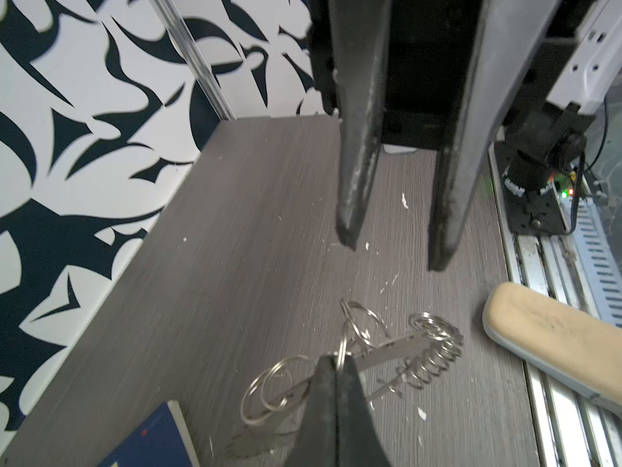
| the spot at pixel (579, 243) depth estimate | 0.34 meters |
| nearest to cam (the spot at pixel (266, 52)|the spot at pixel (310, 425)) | The spot at pixel (310, 425) |
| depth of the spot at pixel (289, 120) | 0.72 meters |
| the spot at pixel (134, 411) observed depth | 0.42 meters |
